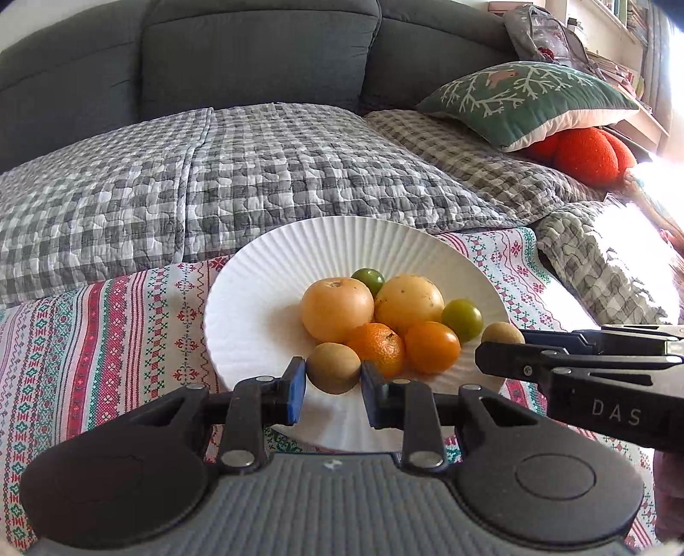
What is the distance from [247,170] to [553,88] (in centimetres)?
49.9

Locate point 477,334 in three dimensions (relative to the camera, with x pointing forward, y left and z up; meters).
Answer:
(0.198, -0.098, -0.028)

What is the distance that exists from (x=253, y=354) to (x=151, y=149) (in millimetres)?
373

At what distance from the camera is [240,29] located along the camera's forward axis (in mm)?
528

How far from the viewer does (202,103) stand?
59.8cm

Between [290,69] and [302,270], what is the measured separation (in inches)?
23.92

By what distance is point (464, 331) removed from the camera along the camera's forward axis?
19.6 cm

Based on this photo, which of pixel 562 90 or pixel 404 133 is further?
pixel 404 133

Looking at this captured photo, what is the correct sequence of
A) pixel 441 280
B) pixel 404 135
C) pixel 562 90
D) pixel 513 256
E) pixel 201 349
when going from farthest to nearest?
1. pixel 404 135
2. pixel 562 90
3. pixel 513 256
4. pixel 441 280
5. pixel 201 349

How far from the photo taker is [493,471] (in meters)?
0.051

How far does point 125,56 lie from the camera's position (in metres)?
0.499

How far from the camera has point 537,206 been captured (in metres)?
0.337

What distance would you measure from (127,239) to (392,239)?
253 millimetres

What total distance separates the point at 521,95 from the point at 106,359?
2.073 feet

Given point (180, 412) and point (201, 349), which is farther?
point (201, 349)

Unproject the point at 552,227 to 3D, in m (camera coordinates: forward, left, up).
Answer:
(0.318, -0.270, 0.080)

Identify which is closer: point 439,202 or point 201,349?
point 201,349

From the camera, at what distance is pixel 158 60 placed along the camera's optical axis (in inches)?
20.81

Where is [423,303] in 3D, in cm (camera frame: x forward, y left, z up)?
(20.7, -6.1, -0.7)

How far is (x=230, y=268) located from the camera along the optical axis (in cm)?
22.8

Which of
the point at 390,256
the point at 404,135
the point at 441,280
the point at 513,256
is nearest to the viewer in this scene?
the point at 441,280

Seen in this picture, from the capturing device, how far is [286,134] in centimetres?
45.6

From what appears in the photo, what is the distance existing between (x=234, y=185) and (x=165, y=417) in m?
0.274
